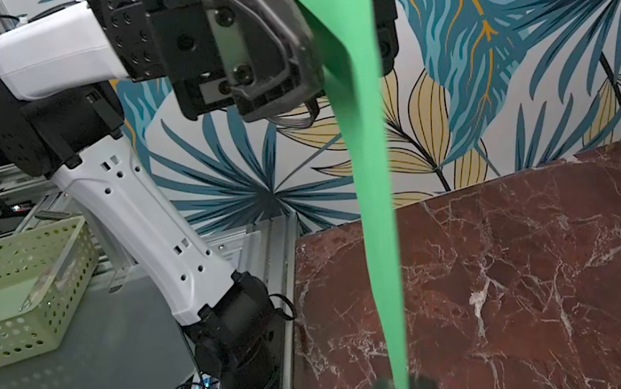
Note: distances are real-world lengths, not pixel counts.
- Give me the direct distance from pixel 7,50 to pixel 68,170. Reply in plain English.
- Taking depth into account, pixel 7,50 and pixel 68,170 are 113 mm apart.
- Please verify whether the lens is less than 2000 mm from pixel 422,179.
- Yes
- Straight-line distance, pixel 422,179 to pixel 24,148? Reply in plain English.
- Pixel 422,179 and pixel 24,148 sit about 592 mm from each other.
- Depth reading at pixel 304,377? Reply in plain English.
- The estimated depth of pixel 304,377 from the camera is 644 mm.
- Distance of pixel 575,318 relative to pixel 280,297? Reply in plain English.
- Going straight from pixel 280,297 to pixel 575,318 covers 395 mm.
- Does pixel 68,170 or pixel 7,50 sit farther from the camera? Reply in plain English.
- Between pixel 7,50 and pixel 68,170, the one that lies farther from the camera is pixel 68,170.
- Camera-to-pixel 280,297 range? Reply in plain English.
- The distance between the lens and pixel 280,297 is 728 mm.
